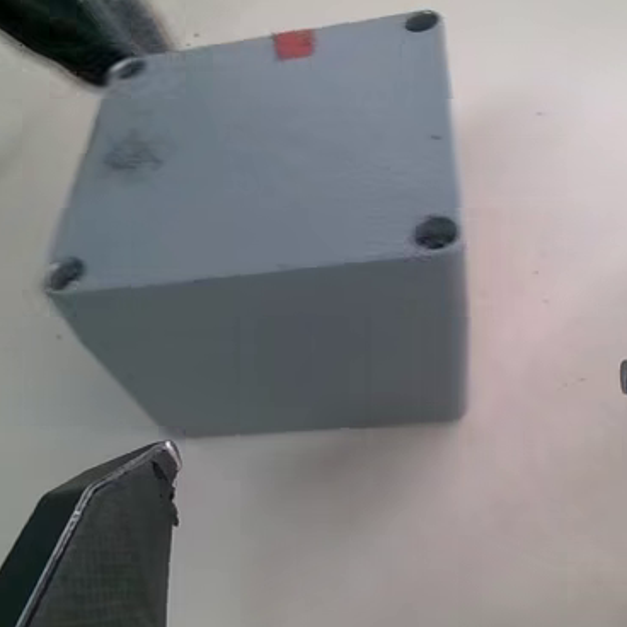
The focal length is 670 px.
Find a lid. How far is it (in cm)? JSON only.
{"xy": [273, 152], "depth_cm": 12.5}
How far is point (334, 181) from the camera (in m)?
0.118
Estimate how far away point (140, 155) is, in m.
0.132
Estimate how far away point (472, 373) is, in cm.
16.1
